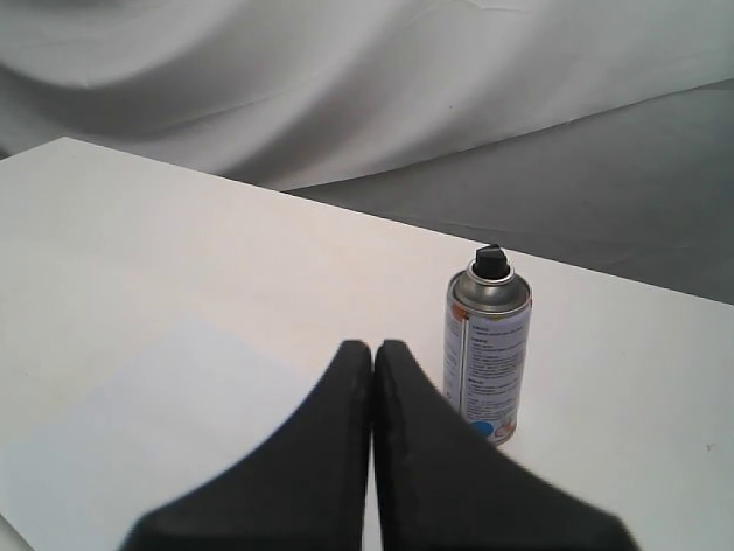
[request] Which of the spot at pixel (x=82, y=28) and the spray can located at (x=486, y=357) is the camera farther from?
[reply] The spot at pixel (x=82, y=28)
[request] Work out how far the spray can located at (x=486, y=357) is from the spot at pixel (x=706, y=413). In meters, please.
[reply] 0.226 m
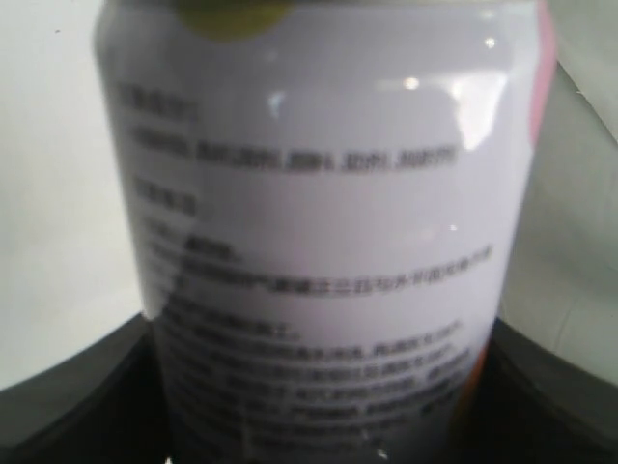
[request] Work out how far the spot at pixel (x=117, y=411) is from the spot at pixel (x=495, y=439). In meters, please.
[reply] 0.065 m
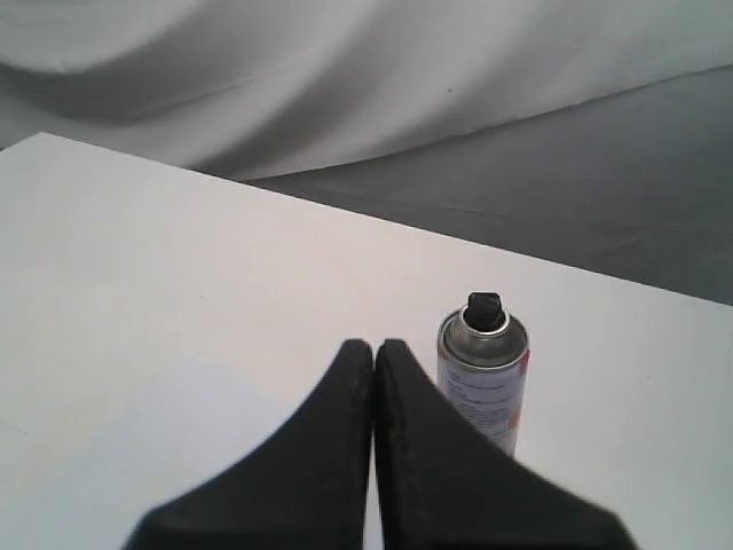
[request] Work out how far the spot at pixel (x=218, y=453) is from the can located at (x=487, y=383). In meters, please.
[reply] 0.253 m
